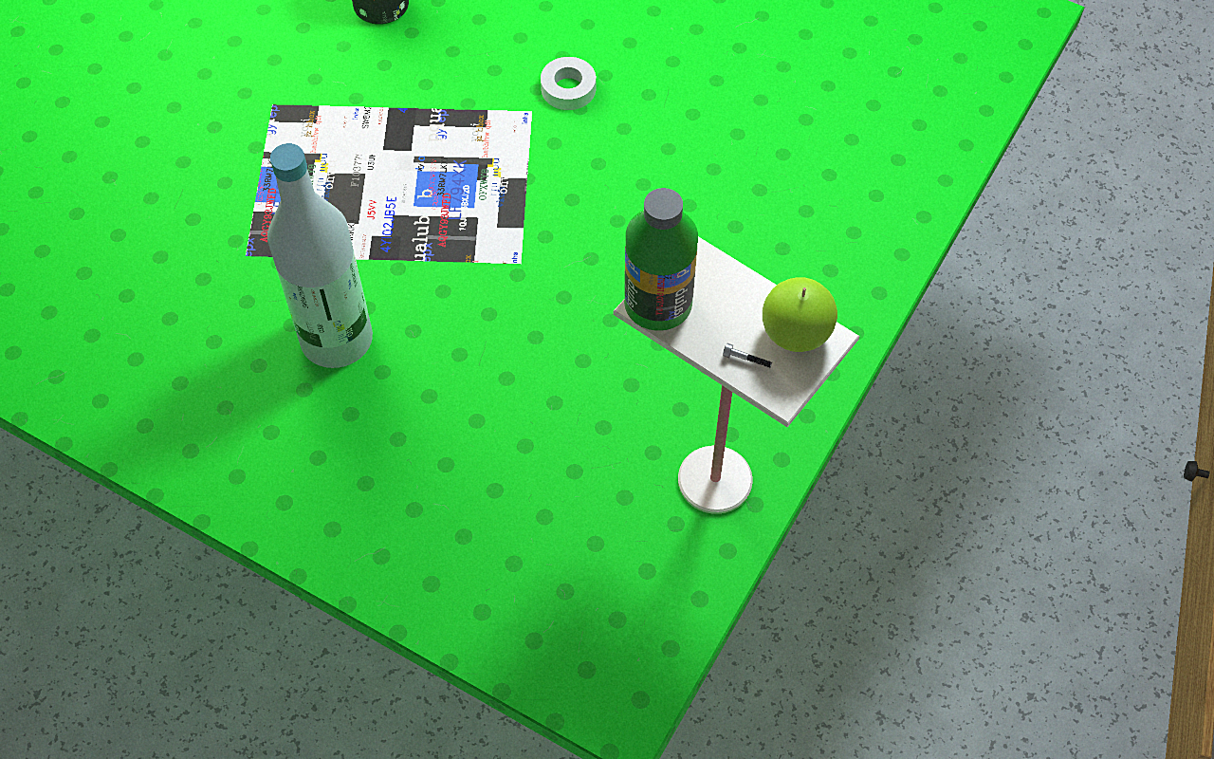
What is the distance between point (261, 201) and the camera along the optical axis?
5.800 ft

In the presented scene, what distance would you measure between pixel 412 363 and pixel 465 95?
0.361 metres

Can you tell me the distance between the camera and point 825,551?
2506mm

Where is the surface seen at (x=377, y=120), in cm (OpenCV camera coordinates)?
(-26.0, -29.3, 182.5)

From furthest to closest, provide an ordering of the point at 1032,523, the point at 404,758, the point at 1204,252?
1. the point at 1204,252
2. the point at 1032,523
3. the point at 404,758

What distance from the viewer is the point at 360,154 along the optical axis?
5.910 feet

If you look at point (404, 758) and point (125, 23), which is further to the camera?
point (404, 758)

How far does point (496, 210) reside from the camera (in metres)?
1.763

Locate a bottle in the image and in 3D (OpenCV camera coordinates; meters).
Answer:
(317, 267), at (-0.271, -0.105, 1.505)

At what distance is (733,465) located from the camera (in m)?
1.596

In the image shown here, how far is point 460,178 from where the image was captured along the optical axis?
1784 mm

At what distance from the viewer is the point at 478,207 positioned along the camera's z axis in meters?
1.764

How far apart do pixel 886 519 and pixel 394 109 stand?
3.647 ft

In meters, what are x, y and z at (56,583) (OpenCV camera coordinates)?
(-0.848, 0.313, 2.478)

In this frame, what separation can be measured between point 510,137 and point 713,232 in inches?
10.24

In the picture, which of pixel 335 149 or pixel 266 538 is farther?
pixel 335 149

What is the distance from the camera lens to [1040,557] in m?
2.502

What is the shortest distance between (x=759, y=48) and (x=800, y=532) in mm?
906
